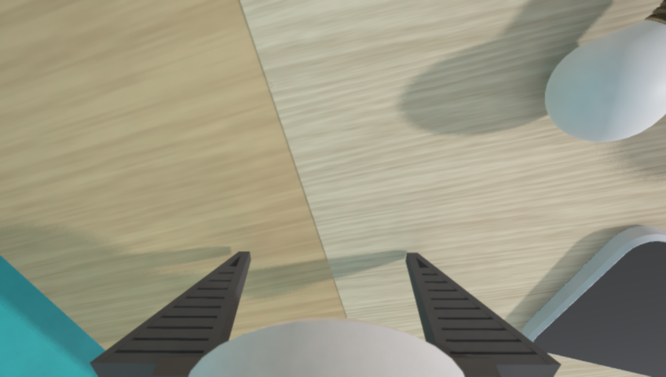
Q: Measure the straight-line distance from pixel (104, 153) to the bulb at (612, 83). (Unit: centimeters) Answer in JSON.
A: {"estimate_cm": 15.2}
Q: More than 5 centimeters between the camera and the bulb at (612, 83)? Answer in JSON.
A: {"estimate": true}
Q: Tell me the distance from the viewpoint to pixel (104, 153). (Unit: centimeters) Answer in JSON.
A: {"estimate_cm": 11.6}
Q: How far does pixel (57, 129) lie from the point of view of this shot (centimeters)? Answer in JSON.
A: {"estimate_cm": 11.2}
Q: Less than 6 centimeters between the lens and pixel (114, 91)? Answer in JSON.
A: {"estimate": false}
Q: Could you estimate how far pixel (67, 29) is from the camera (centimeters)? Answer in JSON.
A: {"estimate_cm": 9.5}
